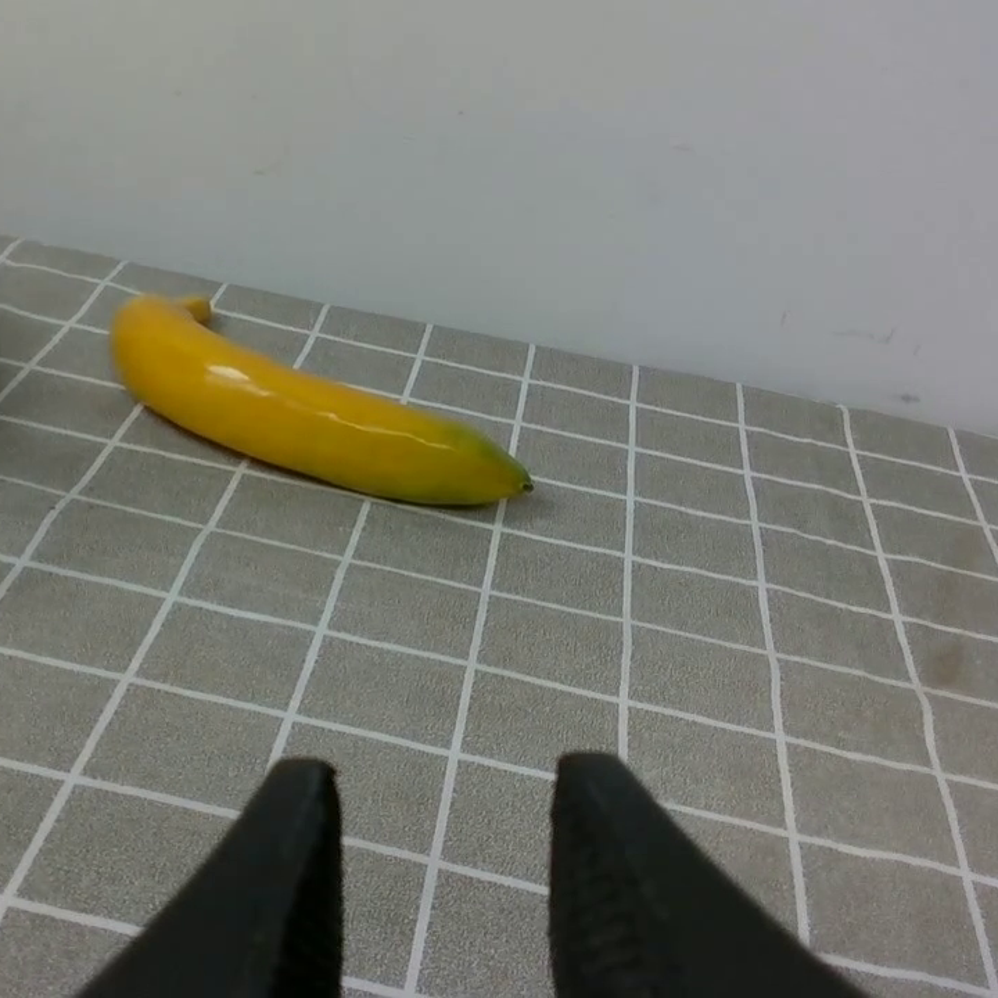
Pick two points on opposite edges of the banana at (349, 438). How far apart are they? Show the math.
Real size ≈ 16.8 cm
Edges: (113, 325), (487, 505)
Apparent size = √((487 - 113)² + (505 - 325)²) = 415 px
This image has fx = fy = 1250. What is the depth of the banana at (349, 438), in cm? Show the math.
Distance from the camera = focal length · real size / apparent size = 1250 · 16.8 / 415 = 50.6 cm
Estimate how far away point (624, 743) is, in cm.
37.7
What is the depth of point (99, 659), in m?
0.38
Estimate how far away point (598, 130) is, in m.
0.55
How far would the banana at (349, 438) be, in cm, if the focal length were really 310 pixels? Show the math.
Distance from the camera = focal length · real size / apparent size = 310 · 16.8 / 415 = 12.5 cm
